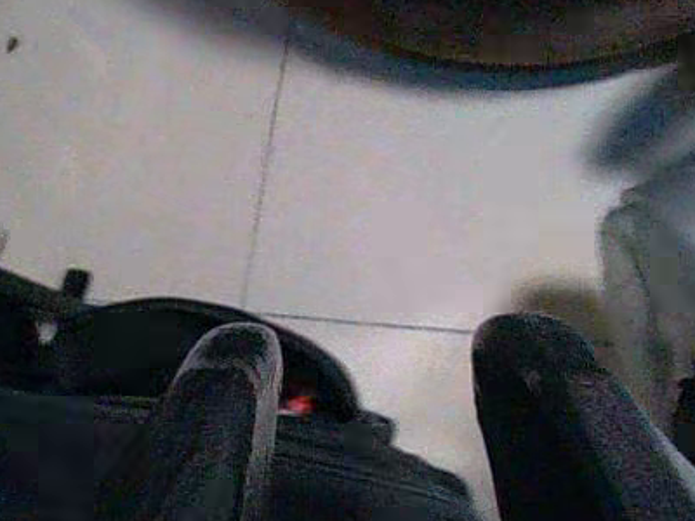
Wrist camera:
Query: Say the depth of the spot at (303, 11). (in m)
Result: 0.854 m
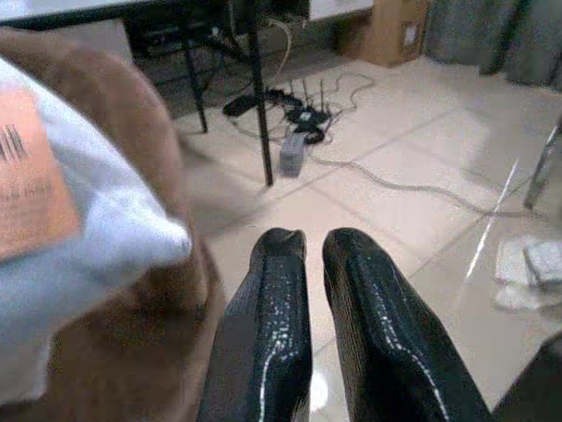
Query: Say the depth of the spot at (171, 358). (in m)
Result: 0.520 m
